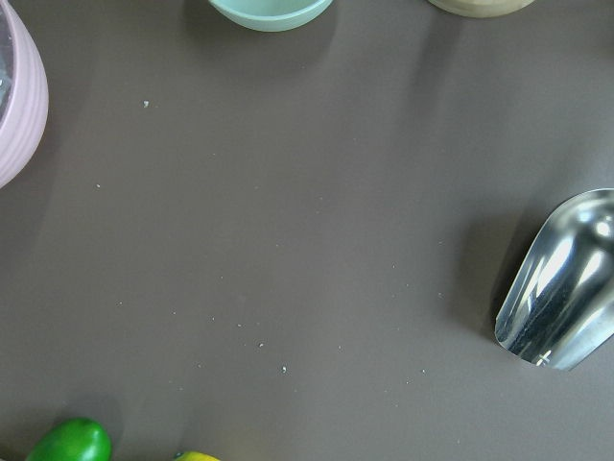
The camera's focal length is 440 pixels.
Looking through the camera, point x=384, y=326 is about 36.4cm away.
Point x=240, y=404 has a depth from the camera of 36.3cm.
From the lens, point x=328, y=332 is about 36.5cm away.
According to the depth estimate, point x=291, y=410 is 36.1cm from the camera.
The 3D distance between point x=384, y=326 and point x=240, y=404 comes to 13.4cm.
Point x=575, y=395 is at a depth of 35.6cm.
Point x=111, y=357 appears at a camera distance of 36.9cm.
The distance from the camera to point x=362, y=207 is 37.3cm.
